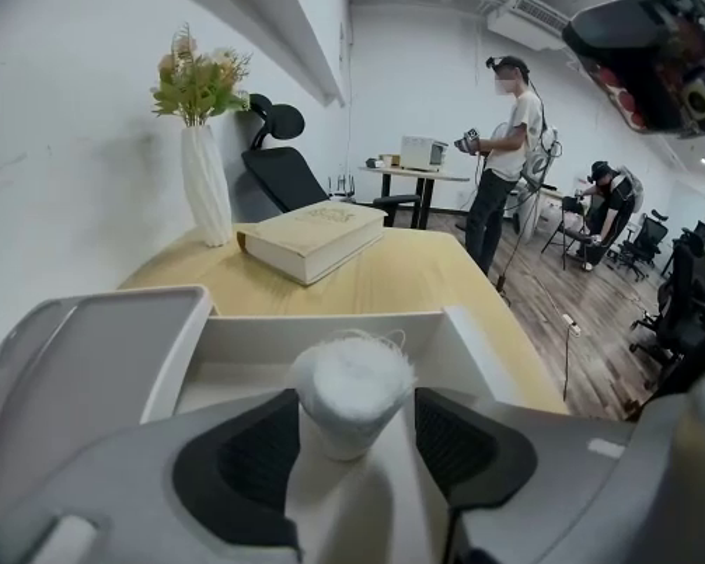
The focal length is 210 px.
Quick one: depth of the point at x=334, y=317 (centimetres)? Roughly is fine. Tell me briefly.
Depth: 14 centimeters.
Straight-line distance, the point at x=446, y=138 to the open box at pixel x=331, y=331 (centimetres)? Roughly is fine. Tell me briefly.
Roughly 358 centimeters in a straight line.
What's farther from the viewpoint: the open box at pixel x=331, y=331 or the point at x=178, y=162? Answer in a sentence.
The point at x=178, y=162 is further.
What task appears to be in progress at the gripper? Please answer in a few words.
Moving a white object into or out of a container
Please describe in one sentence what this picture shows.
A gripper holds a white, fibrous-looking object over an open white container on a wooden table with a book and a vase of flowers, while two people handle equipment in the room behind.
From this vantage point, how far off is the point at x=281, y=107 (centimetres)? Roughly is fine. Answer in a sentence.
The point at x=281, y=107 sits about 65 centimeters away.
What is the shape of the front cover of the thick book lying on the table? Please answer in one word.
Rectangular
